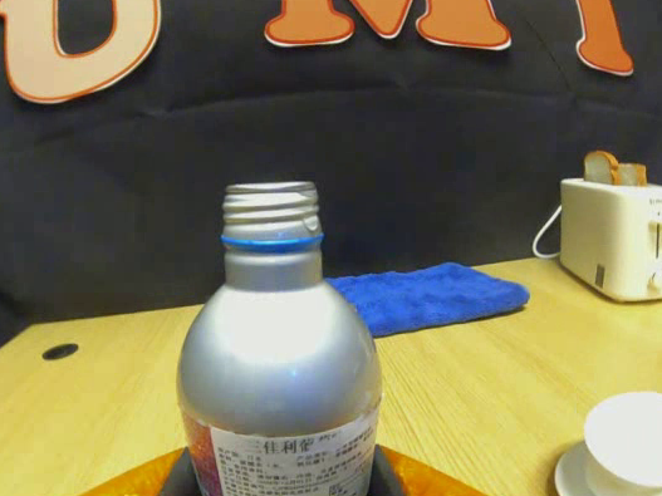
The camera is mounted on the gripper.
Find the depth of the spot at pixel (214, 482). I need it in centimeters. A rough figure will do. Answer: 9 cm
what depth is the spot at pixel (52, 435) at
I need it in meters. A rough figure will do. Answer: 0.23 m
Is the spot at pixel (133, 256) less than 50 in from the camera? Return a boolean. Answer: true
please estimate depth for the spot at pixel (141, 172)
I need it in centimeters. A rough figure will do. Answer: 45 cm
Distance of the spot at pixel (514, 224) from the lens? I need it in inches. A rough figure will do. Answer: 22 in
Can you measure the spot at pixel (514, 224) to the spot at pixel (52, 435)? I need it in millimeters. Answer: 638 mm
